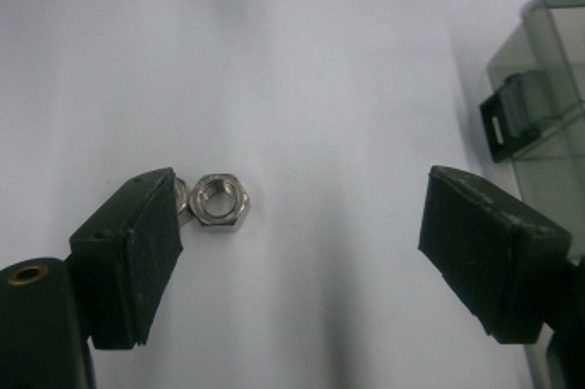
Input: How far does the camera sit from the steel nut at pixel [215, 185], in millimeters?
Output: About 146 mm.
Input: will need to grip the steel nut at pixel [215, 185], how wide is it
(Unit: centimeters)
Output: About 2.2 cm.
